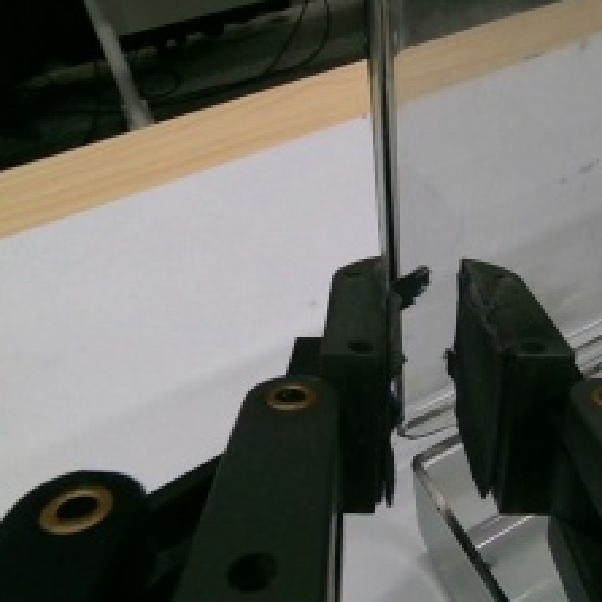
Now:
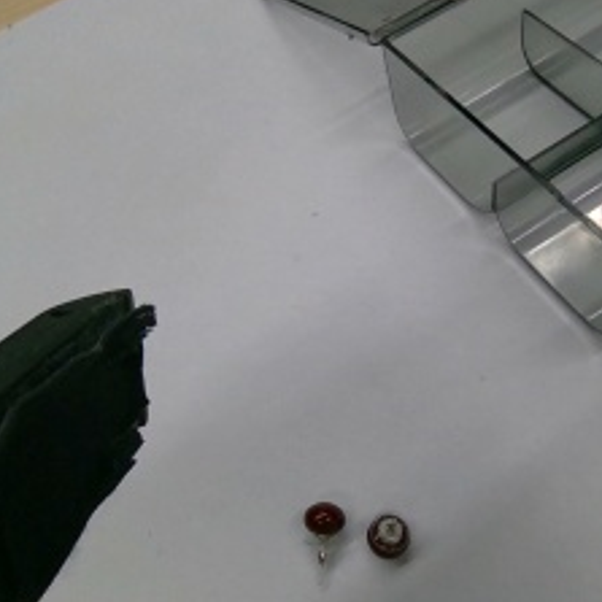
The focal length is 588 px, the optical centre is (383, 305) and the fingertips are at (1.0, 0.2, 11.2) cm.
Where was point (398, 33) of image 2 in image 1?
[430, 453]
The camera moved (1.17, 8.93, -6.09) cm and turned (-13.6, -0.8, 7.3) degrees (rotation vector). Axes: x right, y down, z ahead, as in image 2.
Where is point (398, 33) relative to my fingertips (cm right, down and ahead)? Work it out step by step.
In image 1: (430, 453)
Lens distortion: small
Corrected for the turn = (430, 453) rotated by (13.6, 0.8, -7.3) degrees = (446, 303)
Disparity in y = 303 - 33 = 270 px
Pixels from centre = 303 - 305 = -2 px
Depth = (focal length * move down - pixels from centre * move ahead) / disparity = (588 * 8.93 - (-2) * (-6.09)) / 270 = (5250.84 - 12.18) / 270 = 5238.66 / 270 = 19.4 cm
Right of the camera = (x - centre x) * depth / focal length = (398 - 383) * 19.4 / 588 = 0.5 cm
Down from the camera = (y - centre y) * depth / focal length = (33 - 305) * 19.4 / 588 = -9.0 cm
Offset = (right, down, depth) - fingertips = (0.5, -9.0, 19.4) - (1.0, 0.2, 11.2) = (-0.5, -9.2, 8.2) cm
Between the fingers? no
